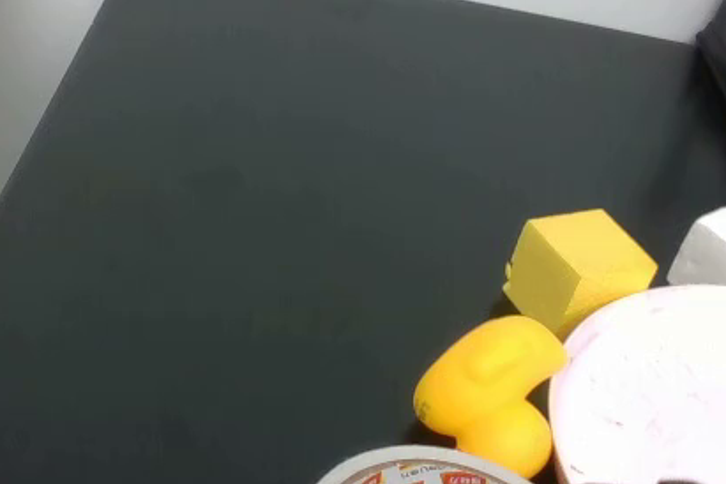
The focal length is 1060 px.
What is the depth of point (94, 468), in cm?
33.1
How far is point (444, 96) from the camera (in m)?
0.559
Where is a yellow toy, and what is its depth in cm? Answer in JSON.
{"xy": [574, 262], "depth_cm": 39.4}
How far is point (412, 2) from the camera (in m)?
0.645
